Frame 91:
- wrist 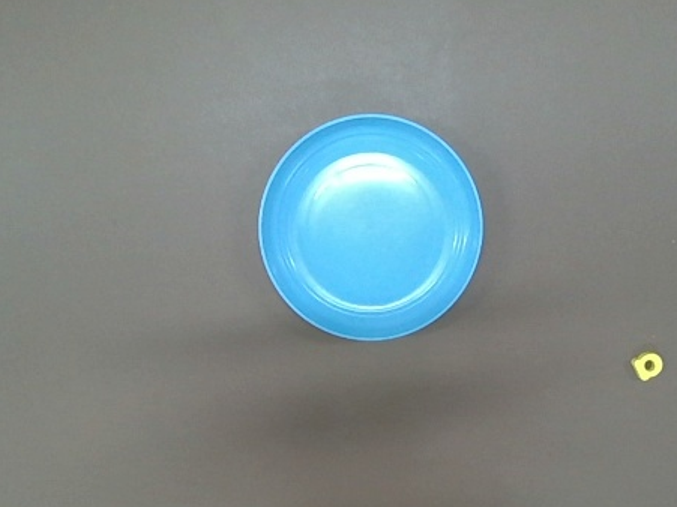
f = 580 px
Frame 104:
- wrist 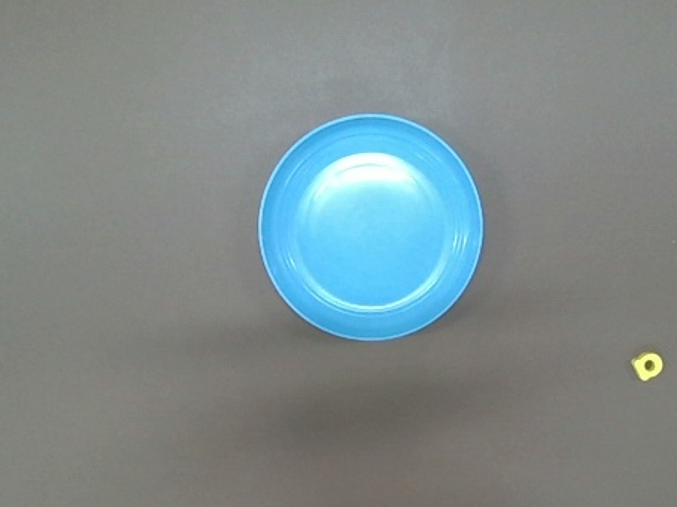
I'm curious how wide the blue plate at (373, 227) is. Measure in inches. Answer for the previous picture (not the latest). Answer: 7.9
